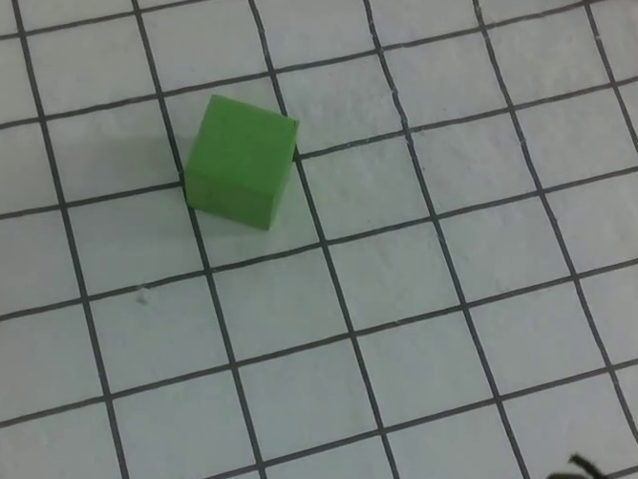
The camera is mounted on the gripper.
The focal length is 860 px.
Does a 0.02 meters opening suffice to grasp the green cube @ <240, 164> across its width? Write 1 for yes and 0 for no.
0
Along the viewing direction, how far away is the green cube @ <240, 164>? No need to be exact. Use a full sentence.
Along the camera's viewing axis, the green cube @ <240, 164> is 32 centimeters out.
